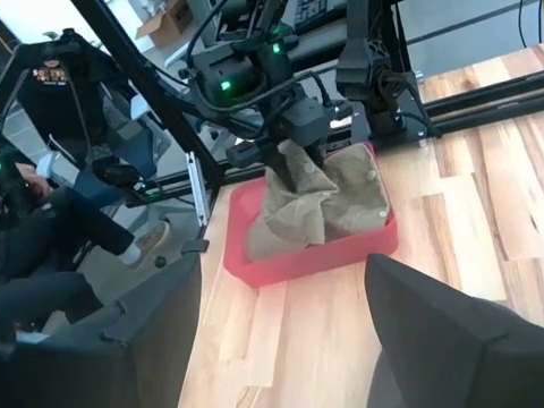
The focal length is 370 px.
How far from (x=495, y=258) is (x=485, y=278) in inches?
1.18

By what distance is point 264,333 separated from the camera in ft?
1.714

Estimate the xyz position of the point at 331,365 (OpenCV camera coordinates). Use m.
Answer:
(0.073, 0.199, 0.455)

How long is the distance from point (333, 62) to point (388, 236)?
2.087 feet

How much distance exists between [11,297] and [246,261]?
943mm

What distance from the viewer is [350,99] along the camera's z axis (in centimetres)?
60.4

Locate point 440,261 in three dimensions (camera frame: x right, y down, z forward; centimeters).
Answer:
(21.8, 7.4, 48.8)

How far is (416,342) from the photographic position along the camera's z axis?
0.270ft

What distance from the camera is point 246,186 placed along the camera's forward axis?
67.5cm

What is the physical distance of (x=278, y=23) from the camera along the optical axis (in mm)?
432

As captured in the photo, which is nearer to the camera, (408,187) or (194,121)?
(408,187)

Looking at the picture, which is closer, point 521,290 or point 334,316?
point 521,290

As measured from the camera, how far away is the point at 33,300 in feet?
3.596

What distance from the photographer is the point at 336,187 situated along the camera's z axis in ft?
1.673

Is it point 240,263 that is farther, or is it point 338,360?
point 240,263

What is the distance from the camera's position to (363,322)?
475 mm

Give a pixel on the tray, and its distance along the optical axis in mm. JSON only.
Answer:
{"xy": [312, 255], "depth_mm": 517}

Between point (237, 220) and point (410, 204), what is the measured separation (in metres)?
0.279
